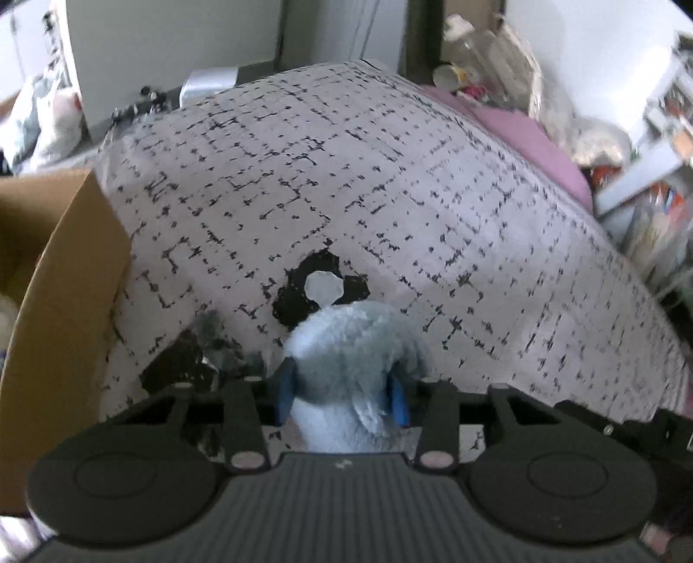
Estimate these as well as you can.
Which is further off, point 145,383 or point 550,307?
point 550,307

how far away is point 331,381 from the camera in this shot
roughly 129 mm

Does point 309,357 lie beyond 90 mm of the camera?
yes

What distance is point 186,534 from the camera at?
roughly 36 mm

